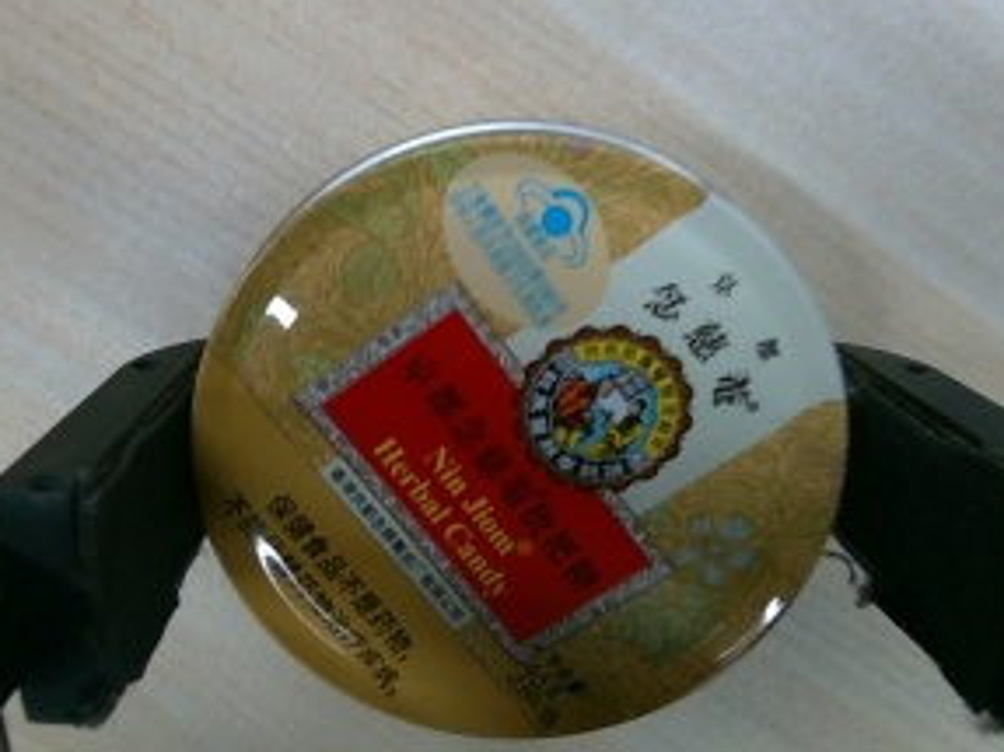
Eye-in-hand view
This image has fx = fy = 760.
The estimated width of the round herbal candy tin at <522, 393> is 6 centimeters.
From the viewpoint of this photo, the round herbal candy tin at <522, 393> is 7 centimeters away.
